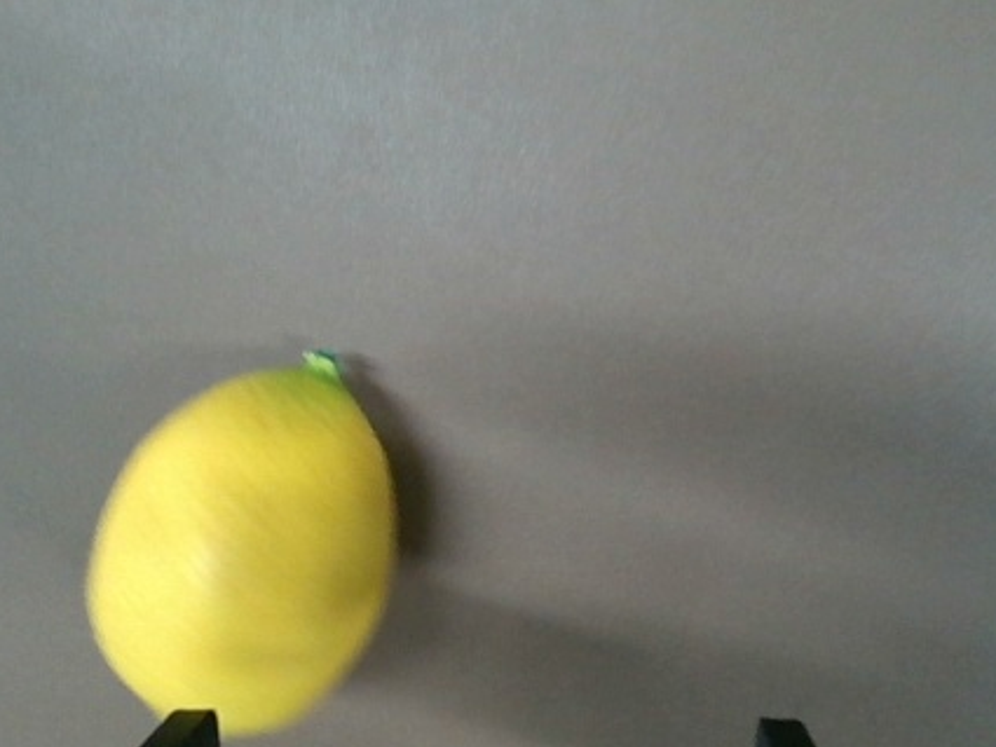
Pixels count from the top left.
I'm about to grab the lemon seen at (244, 546). How wide is it (centimetres)?
around 7.6 cm

So how far away from us is the lemon seen at (244, 546) in this picture (centimetres)?
around 19.4 cm

